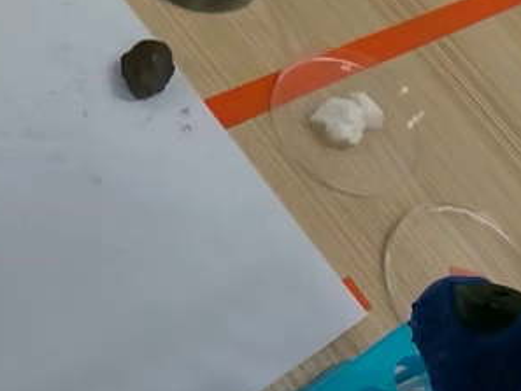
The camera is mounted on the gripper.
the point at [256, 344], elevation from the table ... 0.0 cm.
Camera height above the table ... 26.8 cm.
